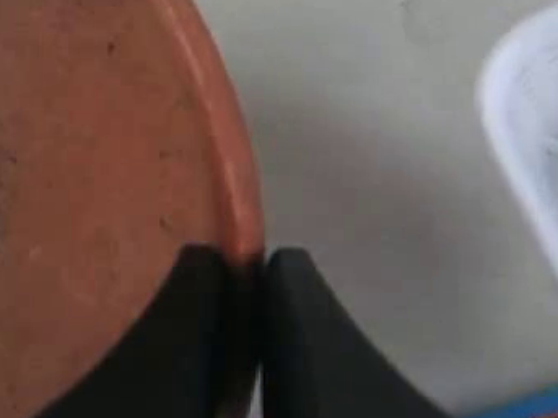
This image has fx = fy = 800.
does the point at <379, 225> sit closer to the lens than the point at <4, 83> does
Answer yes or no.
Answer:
no
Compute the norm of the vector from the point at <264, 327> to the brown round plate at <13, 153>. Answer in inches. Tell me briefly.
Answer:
About 3.0 inches.
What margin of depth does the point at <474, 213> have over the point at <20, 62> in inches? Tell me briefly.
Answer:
It's 3.8 inches farther away.
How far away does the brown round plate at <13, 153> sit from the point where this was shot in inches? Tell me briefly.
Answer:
6.3 inches, roughly.
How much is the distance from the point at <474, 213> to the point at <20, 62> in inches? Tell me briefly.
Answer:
Just about 5.8 inches.
